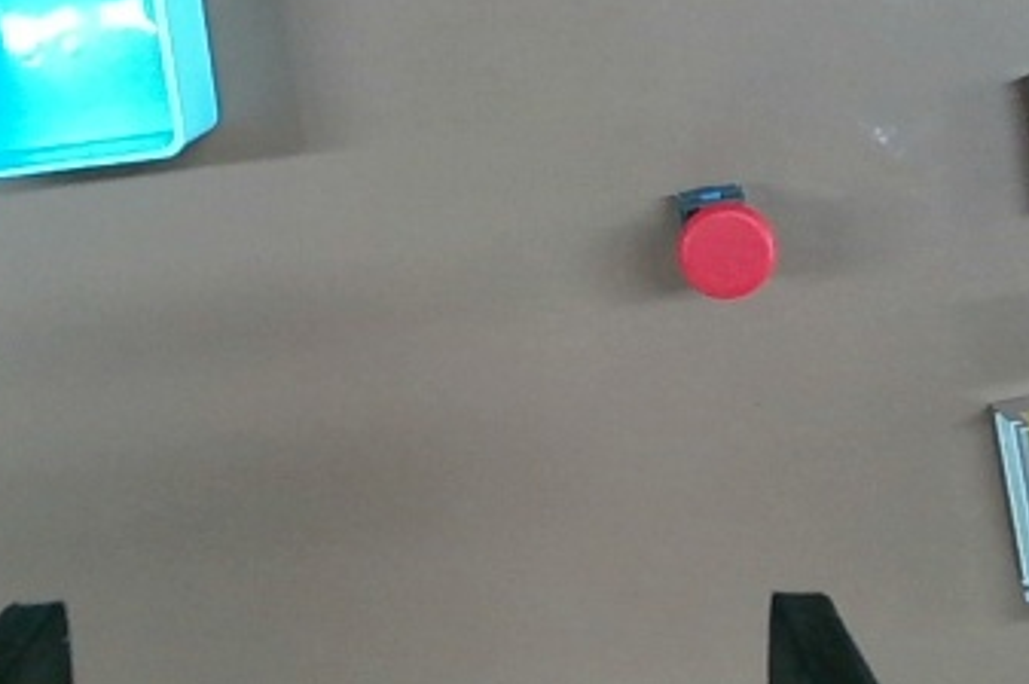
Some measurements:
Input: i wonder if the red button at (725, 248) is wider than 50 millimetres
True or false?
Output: False
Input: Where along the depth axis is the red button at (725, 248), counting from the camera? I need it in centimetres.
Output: 46.9 centimetres
